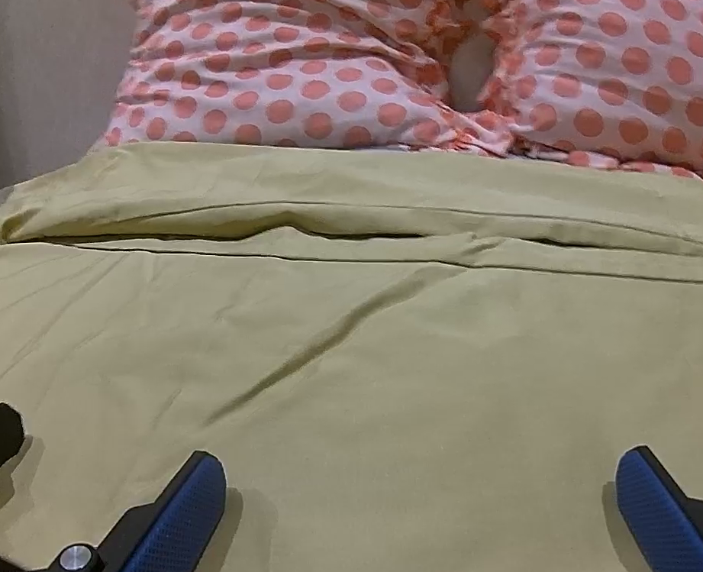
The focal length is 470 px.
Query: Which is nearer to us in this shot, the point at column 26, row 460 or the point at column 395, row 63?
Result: The point at column 26, row 460.
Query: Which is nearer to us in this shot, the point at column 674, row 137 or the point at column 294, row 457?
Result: The point at column 294, row 457.
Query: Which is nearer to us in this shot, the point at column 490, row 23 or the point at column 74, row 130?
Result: The point at column 490, row 23.
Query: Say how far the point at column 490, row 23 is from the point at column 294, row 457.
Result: Around 21.3 in.
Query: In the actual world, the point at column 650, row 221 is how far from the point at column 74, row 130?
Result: Around 34.3 in.
